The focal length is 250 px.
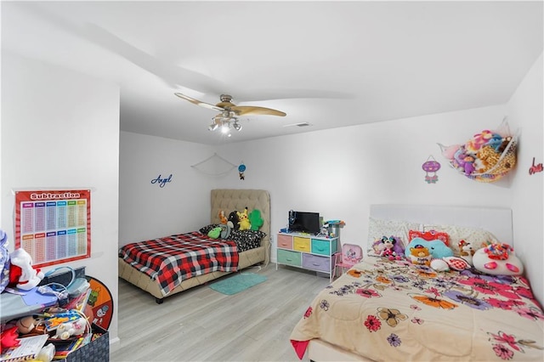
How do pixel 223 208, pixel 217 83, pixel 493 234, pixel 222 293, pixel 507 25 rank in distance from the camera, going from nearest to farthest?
pixel 507 25
pixel 217 83
pixel 493 234
pixel 222 293
pixel 223 208

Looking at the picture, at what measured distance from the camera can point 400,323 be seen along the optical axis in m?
1.74

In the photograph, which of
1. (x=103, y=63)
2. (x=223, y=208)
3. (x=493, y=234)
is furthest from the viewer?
(x=223, y=208)

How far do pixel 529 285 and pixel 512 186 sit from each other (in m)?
1.09

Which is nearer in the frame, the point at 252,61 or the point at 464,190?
the point at 252,61

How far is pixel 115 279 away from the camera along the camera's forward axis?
2293 millimetres

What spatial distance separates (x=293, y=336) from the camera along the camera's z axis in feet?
6.92

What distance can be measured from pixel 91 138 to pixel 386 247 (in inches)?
138

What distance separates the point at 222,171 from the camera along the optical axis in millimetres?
5789

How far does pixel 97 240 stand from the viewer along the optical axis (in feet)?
7.09

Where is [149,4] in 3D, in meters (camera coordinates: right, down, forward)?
(-0.63, -0.90, 1.26)

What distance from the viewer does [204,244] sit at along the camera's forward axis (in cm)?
420

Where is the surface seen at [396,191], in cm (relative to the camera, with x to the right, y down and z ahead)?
(182, 16, 361)

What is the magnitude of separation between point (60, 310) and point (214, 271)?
8.31ft

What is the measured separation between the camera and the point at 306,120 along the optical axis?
3.64 metres

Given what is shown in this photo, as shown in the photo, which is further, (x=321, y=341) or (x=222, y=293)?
(x=222, y=293)

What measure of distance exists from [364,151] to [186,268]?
317 cm

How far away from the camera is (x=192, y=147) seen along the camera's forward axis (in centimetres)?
535

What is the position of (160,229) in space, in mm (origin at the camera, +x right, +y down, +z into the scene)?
(-2168, 932, 4797)

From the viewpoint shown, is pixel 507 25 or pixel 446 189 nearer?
pixel 507 25

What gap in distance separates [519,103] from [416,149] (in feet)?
3.91

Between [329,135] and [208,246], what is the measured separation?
274 centimetres

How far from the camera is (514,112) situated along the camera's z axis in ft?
8.33
